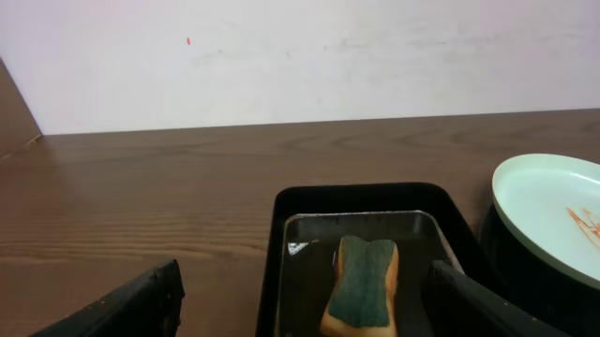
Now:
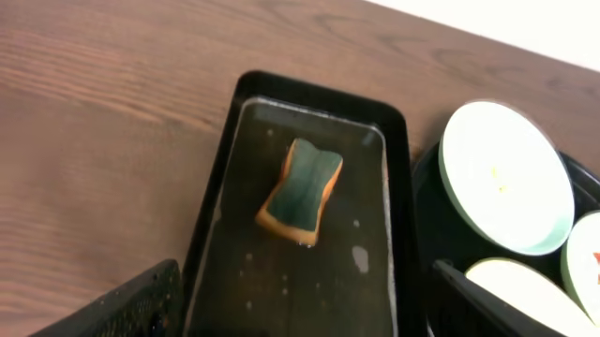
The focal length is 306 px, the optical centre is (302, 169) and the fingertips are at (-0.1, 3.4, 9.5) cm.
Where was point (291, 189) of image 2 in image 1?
[350, 286]
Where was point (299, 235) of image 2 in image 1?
[373, 334]
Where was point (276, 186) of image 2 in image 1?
[333, 289]
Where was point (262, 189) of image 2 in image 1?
[321, 299]
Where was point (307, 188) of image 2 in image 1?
[366, 281]
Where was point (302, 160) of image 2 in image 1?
[353, 254]
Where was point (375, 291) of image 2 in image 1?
out of view
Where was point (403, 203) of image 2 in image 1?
[483, 274]
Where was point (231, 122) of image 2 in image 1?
[274, 240]
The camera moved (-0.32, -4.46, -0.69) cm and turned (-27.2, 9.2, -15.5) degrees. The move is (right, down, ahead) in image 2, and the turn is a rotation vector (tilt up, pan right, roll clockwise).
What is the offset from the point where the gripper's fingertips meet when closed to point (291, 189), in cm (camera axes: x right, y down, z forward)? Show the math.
Match in image 1: (350, 286)
Lens distortion: small
With the camera's turn undone = (350, 286) rotated by (27.2, -9.2, 15.5) degrees = (287, 138)
Shift in y = 138 - 189 = -51 px
Pixels from centre = 138 - 169 = -31 px
Depth = (focal length * move down - pixels from centre * move ahead) / shift = (306 * (-4.46) - (-31) * (-0.69)) / (-51) = (-1364.76 - 21.39) / (-51) = -1386.15 / (-51) = 27.2 cm
Right of the camera = (x - centre x) * depth / focal length = (291 - 302) * 27.2 / 306 = -1.0 cm
Down from the camera = (y - centre y) * depth / focal length = (189 - 169) * 27.2 / 306 = 1.8 cm
Offset = (right, down, depth) - fingertips = (-1.0, 1.8, 27.2) - (-0.1, 3.4, 9.5) = (-0.9, -1.6, 17.7) cm
Between the fingers? no
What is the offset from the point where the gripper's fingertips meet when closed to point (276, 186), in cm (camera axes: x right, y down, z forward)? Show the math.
Match in image 1: (333, 289)
Lens distortion: small
With the camera's turn undone = (333, 289) rotated by (27.2, -9.2, 15.5) degrees = (271, 137)
Shift in y = 137 - 186 = -49 px
Pixels from centre = 137 - 169 = -32 px
Depth = (focal length * move down - pixels from centre * move ahead) / shift = (306 * (-4.46) - (-32) * (-0.69)) / (-49) = (-1364.76 - 22.08) / (-49) = -1386.84 / (-49) = 28.3 cm
Right of the camera = (x - centre x) * depth / focal length = (276 - 302) * 28.3 / 306 = -2.4 cm
Down from the camera = (y - centre y) * depth / focal length = (186 - 169) * 28.3 / 306 = 1.6 cm
Offset = (right, down, depth) - fingertips = (-2.4, 1.6, 28.3) - (-0.1, 3.4, 9.5) = (-2.3, -1.8, 18.8) cm
Between the fingers? no
